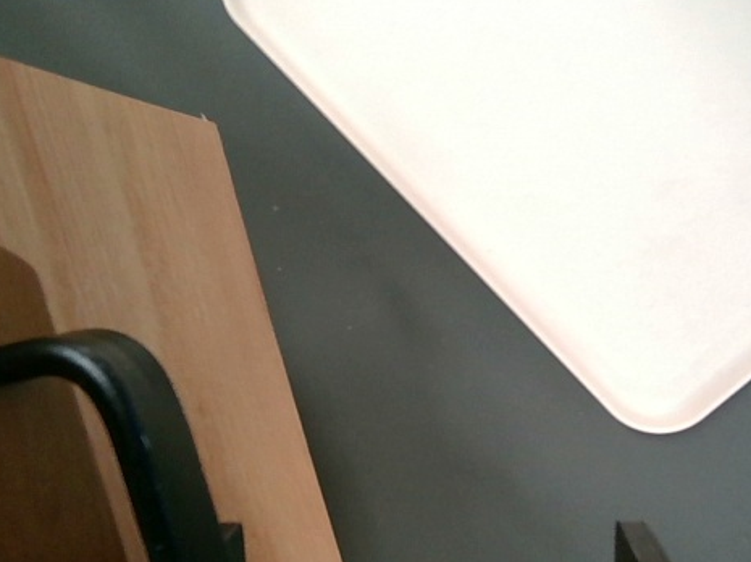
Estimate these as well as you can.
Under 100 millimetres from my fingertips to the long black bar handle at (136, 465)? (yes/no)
Yes
